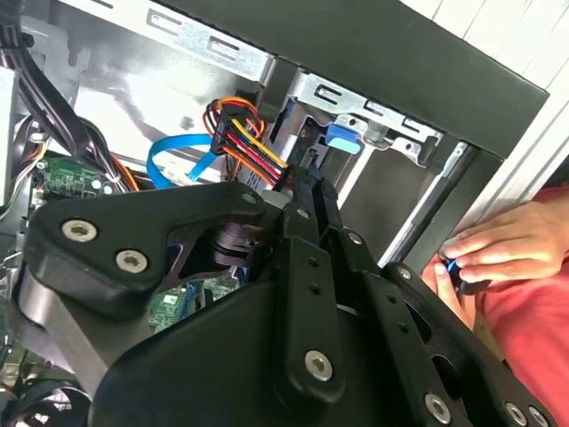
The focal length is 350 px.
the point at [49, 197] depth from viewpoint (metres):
0.303
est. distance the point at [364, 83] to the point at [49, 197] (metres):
0.287
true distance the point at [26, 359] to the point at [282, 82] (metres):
0.411
